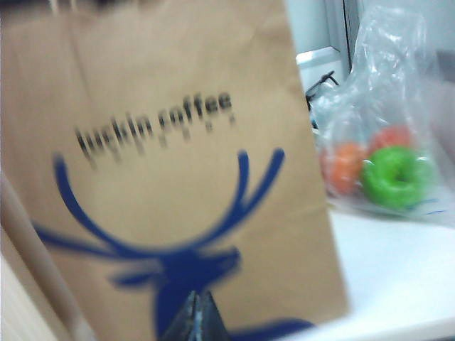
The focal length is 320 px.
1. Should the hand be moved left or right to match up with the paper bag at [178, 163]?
left
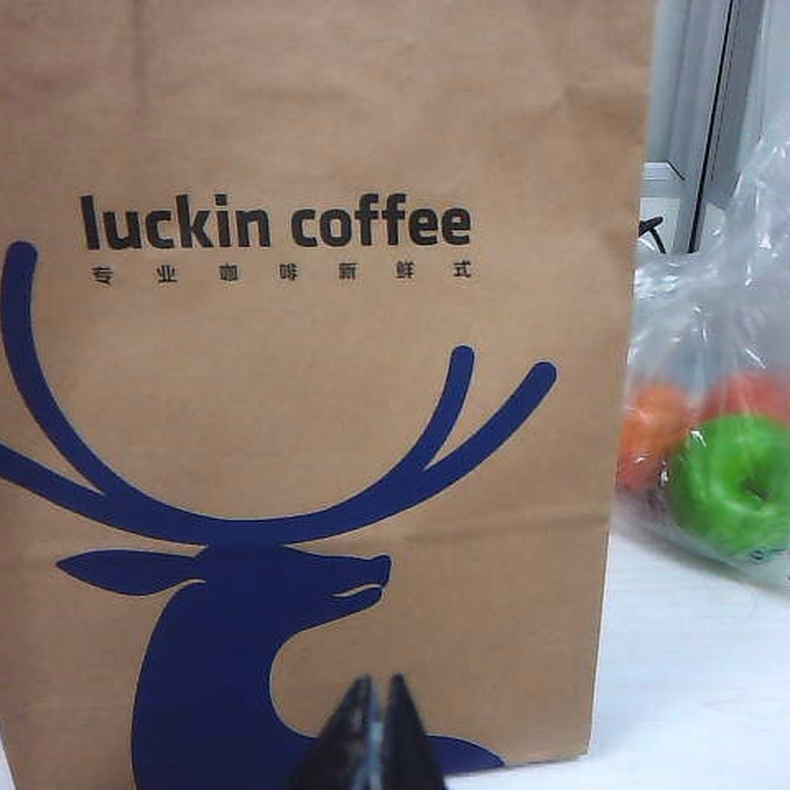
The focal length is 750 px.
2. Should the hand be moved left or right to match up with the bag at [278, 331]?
left
